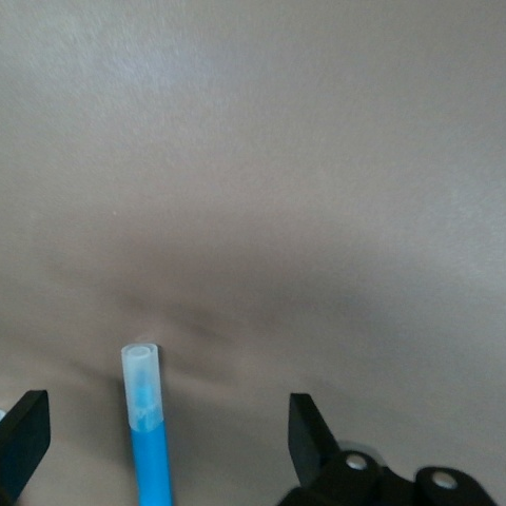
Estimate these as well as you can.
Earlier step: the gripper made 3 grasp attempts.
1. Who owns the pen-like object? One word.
Unknown
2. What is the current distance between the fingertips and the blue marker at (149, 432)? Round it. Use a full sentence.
The gap from the gripper tips to the blue marker at (149, 432) is around 1 in.
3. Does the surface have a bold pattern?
No, the surface looks plain, with only soft shadows and a faint sheen.
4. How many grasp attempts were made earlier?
The gripper made 3 grasp attempts earlier.
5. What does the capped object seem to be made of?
It seems to be made of plastic.
